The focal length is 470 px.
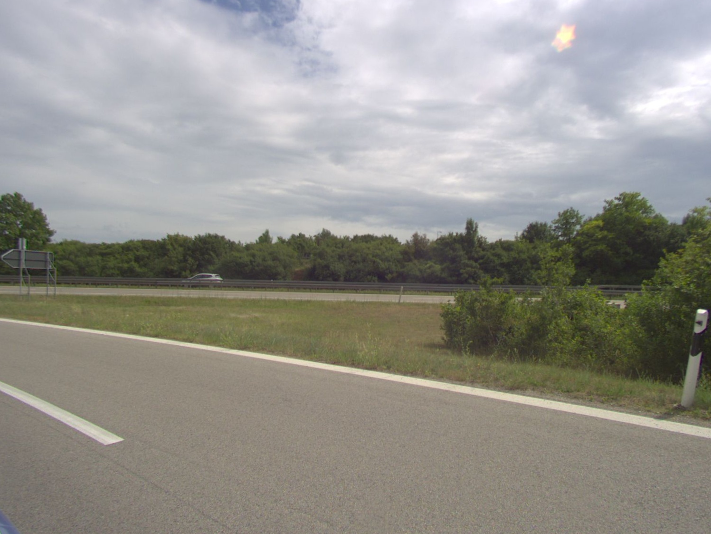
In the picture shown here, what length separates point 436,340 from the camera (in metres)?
17.8

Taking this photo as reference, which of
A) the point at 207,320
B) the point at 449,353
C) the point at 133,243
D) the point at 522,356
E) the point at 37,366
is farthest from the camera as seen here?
the point at 133,243

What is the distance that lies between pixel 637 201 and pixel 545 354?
5535cm

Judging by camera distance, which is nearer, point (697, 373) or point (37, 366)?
point (37, 366)

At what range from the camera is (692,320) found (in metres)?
10.0

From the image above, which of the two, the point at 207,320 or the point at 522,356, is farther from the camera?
the point at 207,320

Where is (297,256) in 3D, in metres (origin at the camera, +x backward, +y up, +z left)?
(-72.41, 1.63, 8.83)

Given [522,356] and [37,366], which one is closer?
[37,366]

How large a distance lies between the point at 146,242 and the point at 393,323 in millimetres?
58243

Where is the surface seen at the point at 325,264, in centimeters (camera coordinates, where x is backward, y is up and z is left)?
(-5961, 32, 379)

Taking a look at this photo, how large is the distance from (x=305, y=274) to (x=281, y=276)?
311 centimetres

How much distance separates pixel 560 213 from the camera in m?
61.2

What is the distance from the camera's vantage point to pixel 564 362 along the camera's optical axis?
12.4 m

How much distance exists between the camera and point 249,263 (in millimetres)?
60543

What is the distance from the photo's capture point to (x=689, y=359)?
33.6 ft

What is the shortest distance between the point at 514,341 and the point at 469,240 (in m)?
49.4

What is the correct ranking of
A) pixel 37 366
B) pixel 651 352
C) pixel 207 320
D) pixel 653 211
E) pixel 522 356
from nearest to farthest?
pixel 37 366 → pixel 651 352 → pixel 522 356 → pixel 207 320 → pixel 653 211

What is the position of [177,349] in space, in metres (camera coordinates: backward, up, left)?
(-9.53, -1.61, 3.57)

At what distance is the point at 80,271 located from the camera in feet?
207

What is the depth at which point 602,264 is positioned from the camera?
58.0 meters

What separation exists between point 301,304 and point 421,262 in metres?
35.5

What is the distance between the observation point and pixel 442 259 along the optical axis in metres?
61.7

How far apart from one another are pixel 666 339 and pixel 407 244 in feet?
176
